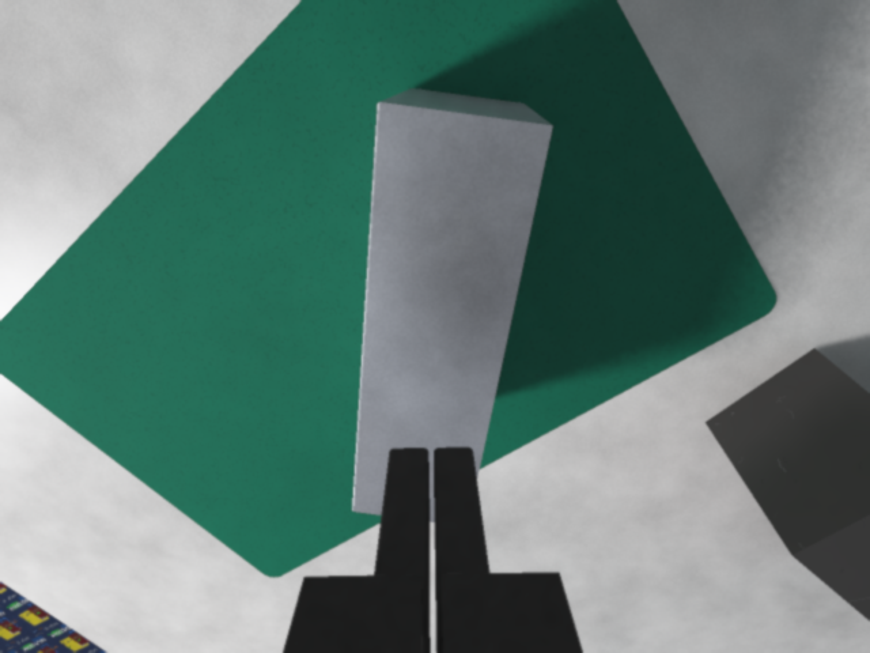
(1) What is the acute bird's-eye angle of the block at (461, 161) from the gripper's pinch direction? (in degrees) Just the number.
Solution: 83
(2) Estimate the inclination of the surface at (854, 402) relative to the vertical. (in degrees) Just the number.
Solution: 0
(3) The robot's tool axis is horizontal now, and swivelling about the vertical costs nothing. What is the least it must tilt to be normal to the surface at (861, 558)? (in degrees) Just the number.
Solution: 90
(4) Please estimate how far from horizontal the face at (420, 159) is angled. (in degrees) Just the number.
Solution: 0
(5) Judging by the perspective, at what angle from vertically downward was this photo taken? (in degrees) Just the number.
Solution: 28
